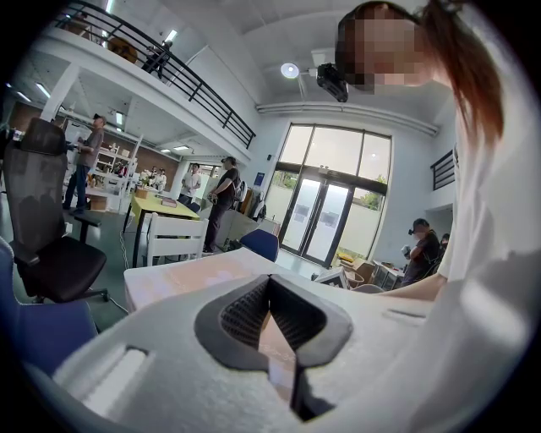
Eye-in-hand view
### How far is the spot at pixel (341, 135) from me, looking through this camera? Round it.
3.6 metres.

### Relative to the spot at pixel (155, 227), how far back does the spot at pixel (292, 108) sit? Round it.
3.2 metres.

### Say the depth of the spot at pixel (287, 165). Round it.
4.2 metres.

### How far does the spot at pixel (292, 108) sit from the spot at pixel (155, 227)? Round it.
5.1 metres.

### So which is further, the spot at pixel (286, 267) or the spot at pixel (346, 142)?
The spot at pixel (346, 142).

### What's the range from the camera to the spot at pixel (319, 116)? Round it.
3.6 metres.

